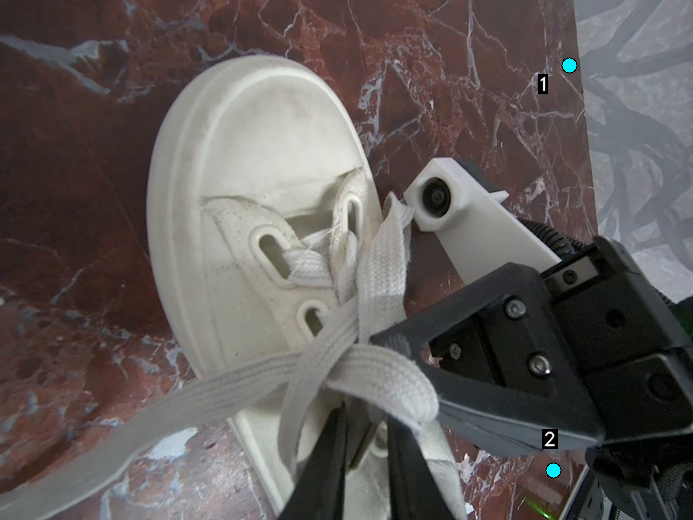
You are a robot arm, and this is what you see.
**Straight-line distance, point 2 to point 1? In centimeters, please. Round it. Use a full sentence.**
The segment joining point 2 and point 1 has a length of 49 cm.

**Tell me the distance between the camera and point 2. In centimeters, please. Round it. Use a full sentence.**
Along the camera's viewing axis, point 2 is 34 cm out.

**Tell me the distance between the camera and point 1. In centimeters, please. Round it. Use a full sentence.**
The photo places point 1 at a depth of 37 cm.

